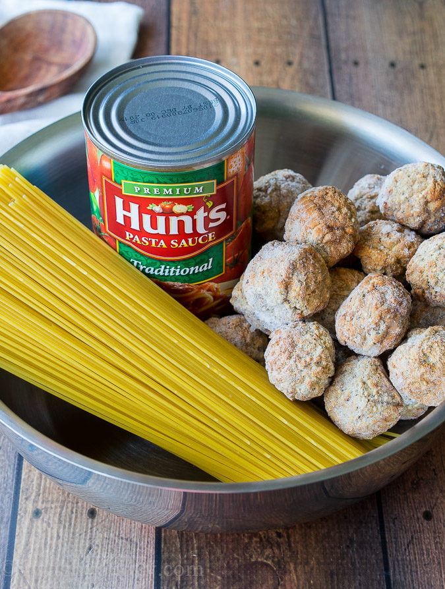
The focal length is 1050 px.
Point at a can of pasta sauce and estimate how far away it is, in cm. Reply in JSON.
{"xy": [175, 174], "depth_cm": 50.6}
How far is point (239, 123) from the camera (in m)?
0.53
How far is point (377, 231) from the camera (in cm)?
54.4
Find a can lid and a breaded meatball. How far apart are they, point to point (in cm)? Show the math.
Can lid: pixel (169, 112), depth ≈ 53.4 cm
Breaded meatball: pixel (285, 283), depth ≈ 50.9 cm
Difference across the image ≈ 10.4 cm
Depth difference = 53.4 - 50.9 = 2.5 cm
Total distance = √(difference across the image² + depth difference²) = √(10.4² + 2.5²) = 10.7 cm
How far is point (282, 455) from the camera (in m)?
0.50
